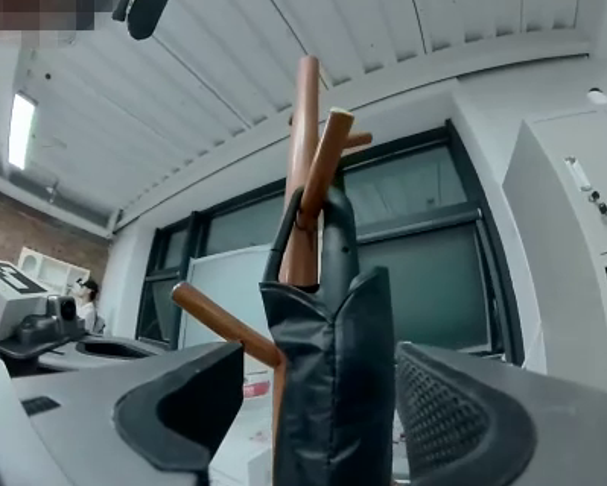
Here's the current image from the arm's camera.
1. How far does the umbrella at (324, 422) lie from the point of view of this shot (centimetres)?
It's roughly 10.0 centimetres from the lens.
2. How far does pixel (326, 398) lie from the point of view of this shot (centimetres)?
It's roughly 10.4 centimetres from the lens.
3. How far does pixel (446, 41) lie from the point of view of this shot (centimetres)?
It's roughly 102.8 centimetres from the lens.
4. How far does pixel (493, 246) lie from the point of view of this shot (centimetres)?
It's roughly 97.4 centimetres from the lens.
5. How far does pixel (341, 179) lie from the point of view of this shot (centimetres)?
It's roughly 180.7 centimetres from the lens.
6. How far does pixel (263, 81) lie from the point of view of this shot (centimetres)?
It's roughly 141.8 centimetres from the lens.
